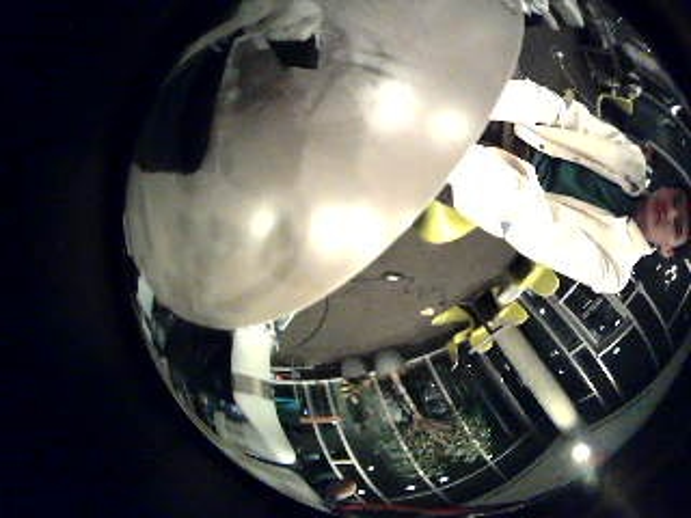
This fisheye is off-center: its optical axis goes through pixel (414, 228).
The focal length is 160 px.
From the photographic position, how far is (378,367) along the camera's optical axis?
1979 mm

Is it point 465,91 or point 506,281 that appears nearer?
point 465,91

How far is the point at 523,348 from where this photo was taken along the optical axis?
2263 millimetres

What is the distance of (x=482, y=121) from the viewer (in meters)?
0.136

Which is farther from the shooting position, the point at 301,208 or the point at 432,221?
the point at 432,221

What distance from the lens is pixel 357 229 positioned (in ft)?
0.481

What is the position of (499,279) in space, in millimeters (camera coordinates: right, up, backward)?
(1468, -885, -2527)

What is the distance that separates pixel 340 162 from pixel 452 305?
2.559 meters

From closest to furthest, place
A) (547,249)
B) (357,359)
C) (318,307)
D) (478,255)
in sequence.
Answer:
(547,249), (318,307), (478,255), (357,359)

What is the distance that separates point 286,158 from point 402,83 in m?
0.101

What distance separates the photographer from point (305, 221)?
0.397 feet

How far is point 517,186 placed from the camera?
0.258 meters

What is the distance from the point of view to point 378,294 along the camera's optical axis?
4.738ft

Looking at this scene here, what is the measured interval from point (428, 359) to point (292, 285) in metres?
3.838

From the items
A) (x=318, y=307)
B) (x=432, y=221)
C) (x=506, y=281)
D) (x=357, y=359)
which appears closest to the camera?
(x=432, y=221)

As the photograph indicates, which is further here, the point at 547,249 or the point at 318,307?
the point at 318,307

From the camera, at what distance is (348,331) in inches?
64.48

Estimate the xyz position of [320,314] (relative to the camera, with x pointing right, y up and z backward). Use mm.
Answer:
(-902, -824, -1305)

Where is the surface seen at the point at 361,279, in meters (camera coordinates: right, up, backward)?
(-0.432, -0.419, -1.253)

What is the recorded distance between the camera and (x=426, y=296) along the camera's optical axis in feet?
5.914

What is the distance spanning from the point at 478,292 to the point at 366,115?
280.3cm

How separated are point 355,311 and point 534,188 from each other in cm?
172.7

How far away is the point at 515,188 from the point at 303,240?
1.058 ft
